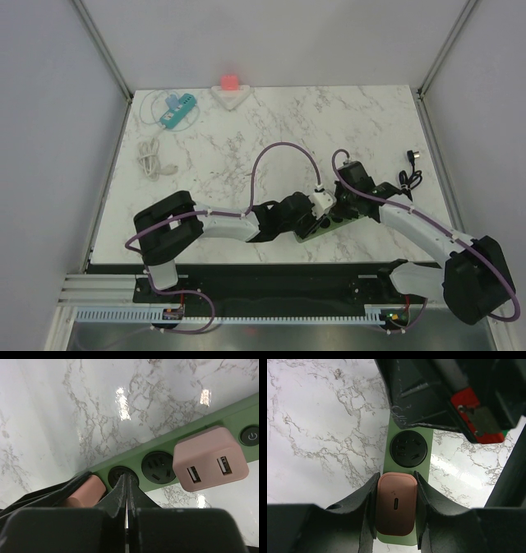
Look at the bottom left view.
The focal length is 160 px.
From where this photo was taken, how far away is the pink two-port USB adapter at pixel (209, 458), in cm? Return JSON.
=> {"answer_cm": 10.6}
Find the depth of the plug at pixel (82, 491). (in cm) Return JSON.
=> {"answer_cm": 16.0}
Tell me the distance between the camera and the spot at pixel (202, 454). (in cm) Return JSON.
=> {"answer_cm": 10.7}
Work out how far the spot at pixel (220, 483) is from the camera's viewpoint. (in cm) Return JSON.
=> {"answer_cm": 11.1}
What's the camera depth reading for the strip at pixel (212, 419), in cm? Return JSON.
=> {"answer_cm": 13.7}
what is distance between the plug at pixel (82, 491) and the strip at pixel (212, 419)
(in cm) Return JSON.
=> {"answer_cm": 13.7}
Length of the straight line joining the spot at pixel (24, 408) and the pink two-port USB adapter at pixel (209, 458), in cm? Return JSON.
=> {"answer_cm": 23.2}
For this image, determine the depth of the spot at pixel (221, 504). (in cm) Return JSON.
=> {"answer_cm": 19.0}
